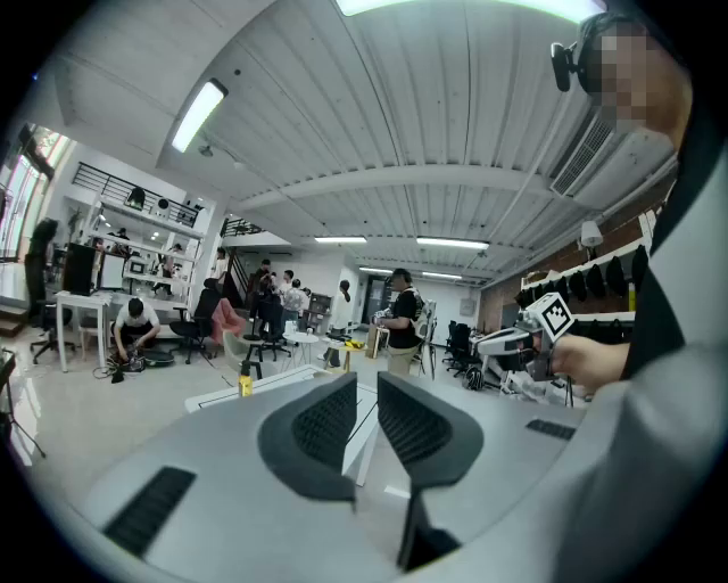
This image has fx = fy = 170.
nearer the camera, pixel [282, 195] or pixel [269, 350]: pixel [282, 195]
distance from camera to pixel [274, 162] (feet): 6.1
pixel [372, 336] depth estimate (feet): 13.3
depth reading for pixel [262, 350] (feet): 9.3
